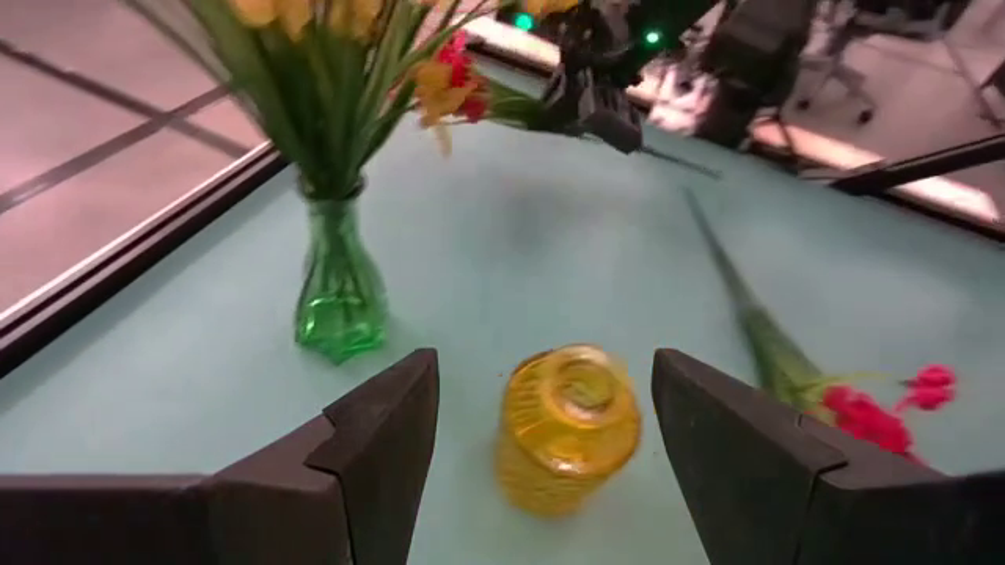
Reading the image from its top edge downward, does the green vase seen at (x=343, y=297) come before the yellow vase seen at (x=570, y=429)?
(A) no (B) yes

(B)

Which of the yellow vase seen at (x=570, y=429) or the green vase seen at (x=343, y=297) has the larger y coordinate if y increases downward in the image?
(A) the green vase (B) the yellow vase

(B)

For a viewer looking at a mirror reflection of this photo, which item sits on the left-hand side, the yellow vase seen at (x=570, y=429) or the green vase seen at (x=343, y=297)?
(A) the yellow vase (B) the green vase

(A)

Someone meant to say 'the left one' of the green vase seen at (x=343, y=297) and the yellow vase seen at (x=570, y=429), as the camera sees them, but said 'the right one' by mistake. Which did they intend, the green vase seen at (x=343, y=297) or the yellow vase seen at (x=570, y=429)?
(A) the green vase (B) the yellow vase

(A)

